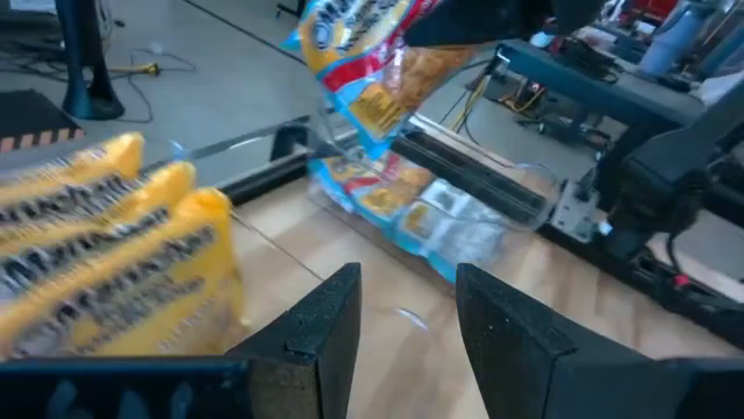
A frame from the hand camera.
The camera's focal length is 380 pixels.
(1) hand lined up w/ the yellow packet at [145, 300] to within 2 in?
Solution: No
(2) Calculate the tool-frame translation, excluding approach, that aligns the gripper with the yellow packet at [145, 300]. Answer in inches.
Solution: You'd move 4.9 in left and 2.0 in down.
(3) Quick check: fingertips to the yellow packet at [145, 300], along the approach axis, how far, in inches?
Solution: 2.5 in or so.
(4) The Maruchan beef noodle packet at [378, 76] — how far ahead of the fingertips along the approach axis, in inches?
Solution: Approx. 7.6 in.
